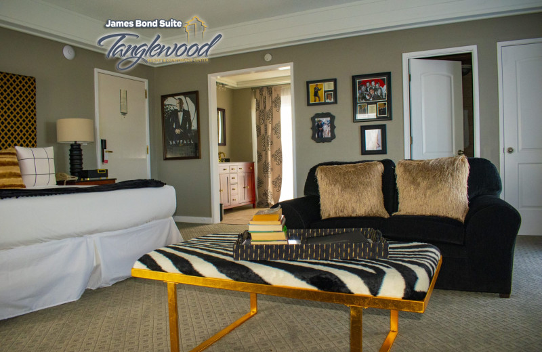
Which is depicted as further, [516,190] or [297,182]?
[297,182]

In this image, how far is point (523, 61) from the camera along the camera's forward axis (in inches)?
160

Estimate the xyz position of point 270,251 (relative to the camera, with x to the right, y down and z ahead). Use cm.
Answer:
(0, 30, 148)

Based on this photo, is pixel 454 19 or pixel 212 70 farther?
pixel 212 70

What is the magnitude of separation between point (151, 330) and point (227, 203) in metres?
4.83

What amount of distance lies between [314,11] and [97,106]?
3138 mm

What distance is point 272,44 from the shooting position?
4938 millimetres

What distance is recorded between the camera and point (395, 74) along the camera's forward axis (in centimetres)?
450

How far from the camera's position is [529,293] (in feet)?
7.59

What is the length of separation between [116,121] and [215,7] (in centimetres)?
213

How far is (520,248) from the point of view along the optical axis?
11.4 feet

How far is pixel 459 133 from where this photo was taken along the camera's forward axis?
14.2 ft

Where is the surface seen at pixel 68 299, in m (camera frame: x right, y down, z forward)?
(-1.27, 0.78, 2.34)

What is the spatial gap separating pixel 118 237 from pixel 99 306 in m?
0.56

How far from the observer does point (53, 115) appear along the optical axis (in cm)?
449

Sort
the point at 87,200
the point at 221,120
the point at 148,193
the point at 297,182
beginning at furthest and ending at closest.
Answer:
1. the point at 221,120
2. the point at 297,182
3. the point at 148,193
4. the point at 87,200

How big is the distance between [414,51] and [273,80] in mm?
3643

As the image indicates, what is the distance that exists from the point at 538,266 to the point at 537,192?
59.3 inches

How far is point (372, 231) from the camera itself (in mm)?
1721

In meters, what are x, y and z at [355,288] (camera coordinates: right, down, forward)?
(0.28, 0.37, 1.24)

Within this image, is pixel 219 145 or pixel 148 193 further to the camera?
pixel 219 145

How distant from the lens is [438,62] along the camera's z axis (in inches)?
173

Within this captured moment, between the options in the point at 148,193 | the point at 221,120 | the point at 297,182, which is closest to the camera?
the point at 148,193
